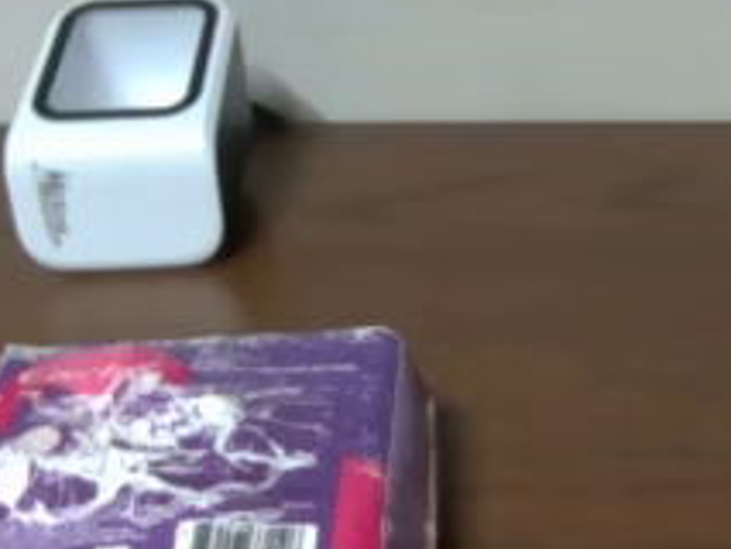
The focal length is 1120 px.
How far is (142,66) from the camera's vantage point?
52.9 centimetres

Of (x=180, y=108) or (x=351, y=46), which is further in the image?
(x=351, y=46)

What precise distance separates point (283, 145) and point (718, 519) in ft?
1.156

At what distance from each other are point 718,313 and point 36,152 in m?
0.283

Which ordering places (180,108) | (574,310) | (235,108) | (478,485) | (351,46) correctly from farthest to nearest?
(351,46) > (235,108) > (180,108) > (574,310) > (478,485)

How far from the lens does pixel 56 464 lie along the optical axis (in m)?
0.298

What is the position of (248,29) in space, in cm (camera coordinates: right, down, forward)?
(-5.9, -13.1, 61.7)

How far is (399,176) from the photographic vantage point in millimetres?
564

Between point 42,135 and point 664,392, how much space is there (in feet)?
0.896

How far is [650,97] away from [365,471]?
0.366m

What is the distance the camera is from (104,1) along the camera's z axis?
0.550 m

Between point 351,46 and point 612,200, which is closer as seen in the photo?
point 612,200

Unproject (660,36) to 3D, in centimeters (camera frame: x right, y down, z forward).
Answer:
(15.5, -12.5, 56.8)

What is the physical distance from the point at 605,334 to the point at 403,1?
0.247 meters

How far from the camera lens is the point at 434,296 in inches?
18.17

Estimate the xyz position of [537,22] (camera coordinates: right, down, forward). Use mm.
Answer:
(91, -132, 579)

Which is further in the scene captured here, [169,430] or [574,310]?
[574,310]

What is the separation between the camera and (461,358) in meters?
0.419

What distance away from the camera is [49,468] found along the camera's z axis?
298 millimetres

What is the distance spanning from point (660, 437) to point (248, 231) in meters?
0.234

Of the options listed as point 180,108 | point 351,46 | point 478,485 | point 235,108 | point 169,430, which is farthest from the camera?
point 351,46

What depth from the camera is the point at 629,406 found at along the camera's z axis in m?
0.380

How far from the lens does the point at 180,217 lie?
489mm
